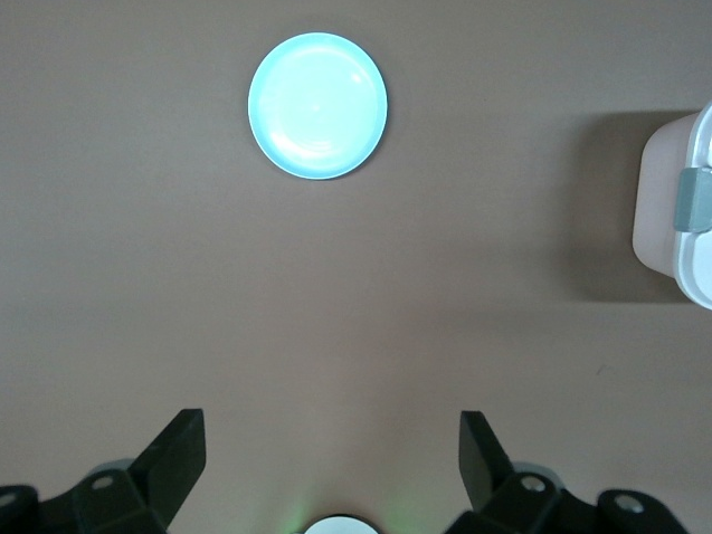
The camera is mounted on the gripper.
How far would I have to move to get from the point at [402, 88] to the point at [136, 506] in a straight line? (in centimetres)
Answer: I'd say 57.8cm.
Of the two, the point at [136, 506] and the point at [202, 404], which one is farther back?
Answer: The point at [202, 404], it's more distant.
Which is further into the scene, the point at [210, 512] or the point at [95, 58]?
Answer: The point at [210, 512].
